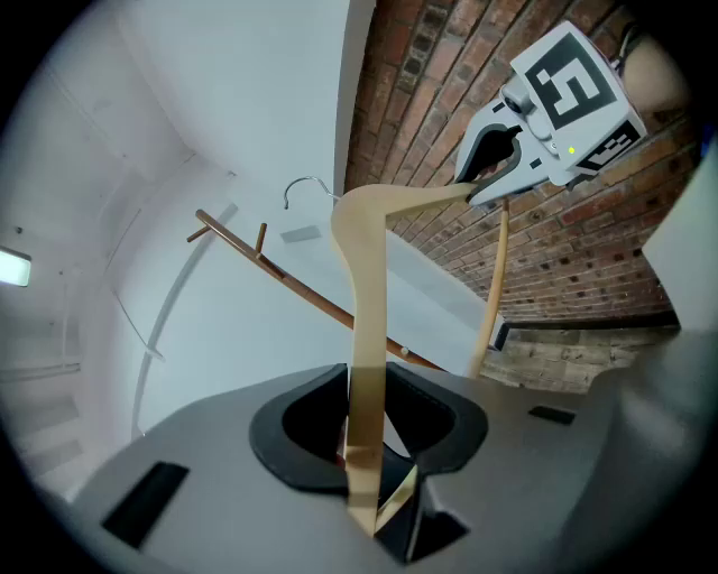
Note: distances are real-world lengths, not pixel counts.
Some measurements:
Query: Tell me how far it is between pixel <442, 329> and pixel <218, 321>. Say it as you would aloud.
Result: One hundred thirty-five centimetres
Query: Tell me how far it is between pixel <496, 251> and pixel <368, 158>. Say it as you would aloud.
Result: Sixty-three centimetres
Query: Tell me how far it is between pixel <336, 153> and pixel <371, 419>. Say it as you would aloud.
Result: Sixty-three centimetres
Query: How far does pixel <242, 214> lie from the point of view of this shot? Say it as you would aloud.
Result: Ninety-nine centimetres
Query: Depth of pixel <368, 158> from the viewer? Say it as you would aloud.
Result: Fifty-six centimetres
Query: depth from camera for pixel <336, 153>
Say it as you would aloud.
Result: Forty-six centimetres
